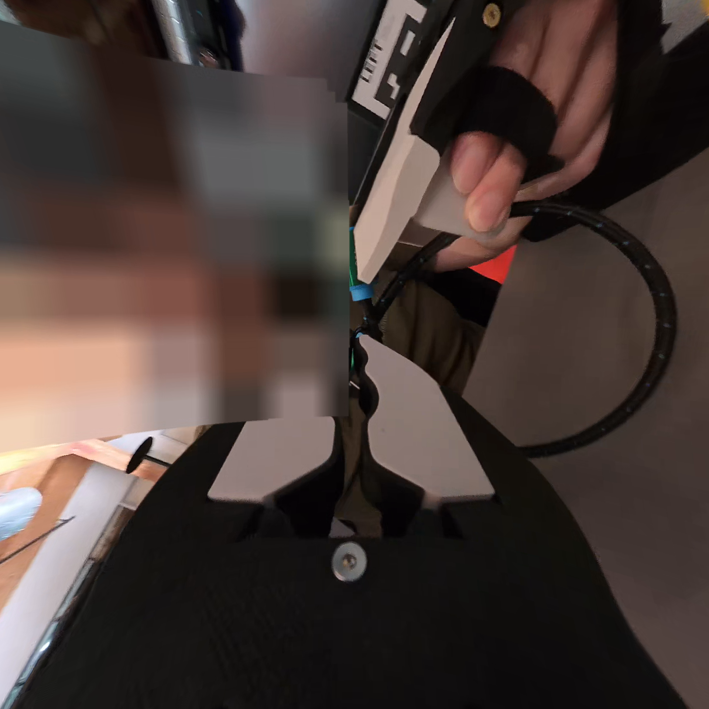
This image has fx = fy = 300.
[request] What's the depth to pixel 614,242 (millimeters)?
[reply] 130
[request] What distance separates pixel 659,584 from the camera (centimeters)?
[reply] 12.4
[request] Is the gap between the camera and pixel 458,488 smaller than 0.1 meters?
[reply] yes
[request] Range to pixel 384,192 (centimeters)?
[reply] 11.6
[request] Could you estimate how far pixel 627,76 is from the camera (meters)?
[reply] 0.120
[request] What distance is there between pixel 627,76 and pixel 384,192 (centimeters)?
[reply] 11.0
